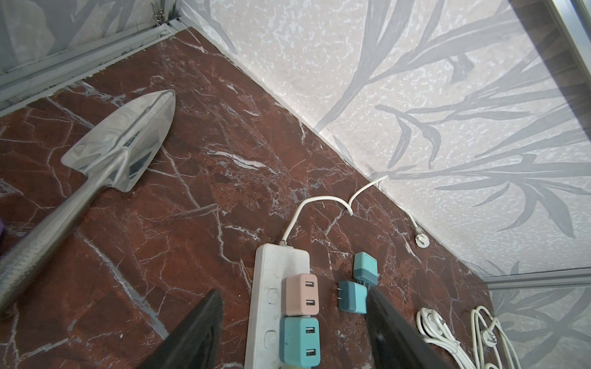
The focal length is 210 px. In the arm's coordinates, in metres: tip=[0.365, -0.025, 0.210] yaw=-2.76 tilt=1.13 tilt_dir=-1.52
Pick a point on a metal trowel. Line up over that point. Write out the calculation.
Metal trowel: pixel (121, 144)
Going straight down, the gripper lands at: (194, 312)
Offset right in the image ≈ -0.126 m
Offset up in the image ≈ 0.162 m
Image right, in the arm's axes = (cos(yaw), sin(yaw)) = (cos(-2.76), sin(-2.76)) = (-0.928, -0.372)
Image up, in the arm's axes = (-sin(yaw), cos(yaw)) = (0.372, -0.928)
Move = offset right · image right + offset up · image up = -0.126 · (-0.928, -0.372) + 0.162 · (0.372, -0.928) = (0.177, -0.103) m
New position = tip + move = (0.365, -0.025) + (0.177, -0.103) = (0.542, -0.128) m
Distance to move = √(0.177² + (-0.103)²) = 0.205 m
Already lined up (within 0.02 m)? 0.205 ≥ 0.02, so no
